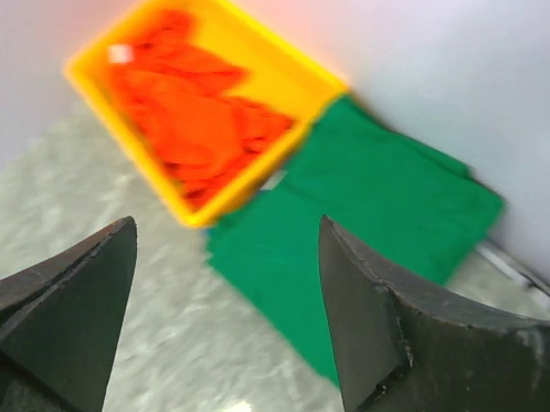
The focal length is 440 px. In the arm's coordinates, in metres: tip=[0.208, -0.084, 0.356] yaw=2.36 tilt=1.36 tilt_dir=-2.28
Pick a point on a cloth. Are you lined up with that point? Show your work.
Cloth: at (203, 133)
Where the gripper would land if lowered vertically: (348, 341)
Offset right in the image: about -0.154 m
Offset up in the image: about 0.256 m
Image right, in the arm's axes = (cos(yaw), sin(yaw)) = (cos(2.36), sin(2.36)) = (-0.710, 0.704)
Image up, in the arm's axes = (-sin(yaw), cos(yaw)) = (-0.704, -0.710)
Move = offset right * image right + offset up * image up = -0.154 * (-0.710, 0.704) + 0.256 * (-0.704, -0.710) = (-0.071, -0.290) m
New position = tip + move = (0.208, -0.084) + (-0.071, -0.290) = (0.137, -0.374) m
Length of the move = sqrt((-0.071)^2 + (-0.290)^2) = 0.299 m
Lined up (within 0.02 m)? 0.299 >= 0.02, so no
